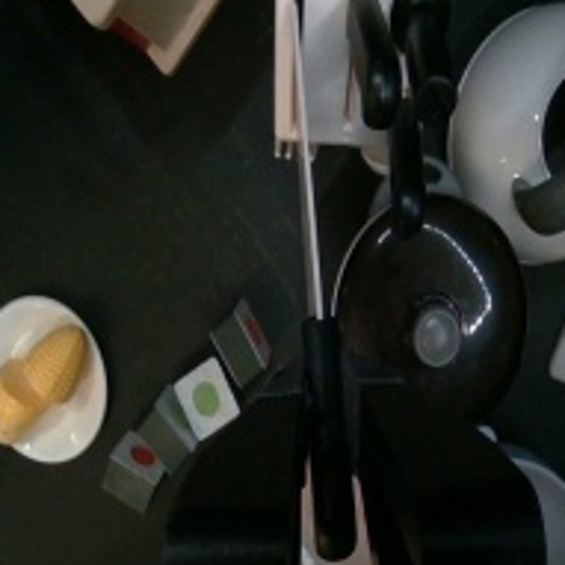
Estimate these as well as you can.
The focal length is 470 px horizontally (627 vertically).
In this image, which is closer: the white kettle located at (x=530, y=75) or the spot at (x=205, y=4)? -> The white kettle located at (x=530, y=75)
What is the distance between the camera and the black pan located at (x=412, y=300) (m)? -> 0.27 m
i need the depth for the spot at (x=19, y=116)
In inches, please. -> 14 in
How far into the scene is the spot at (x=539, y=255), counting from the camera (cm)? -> 30 cm
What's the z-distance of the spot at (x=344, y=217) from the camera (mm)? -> 339 mm
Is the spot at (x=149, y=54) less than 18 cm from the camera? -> No
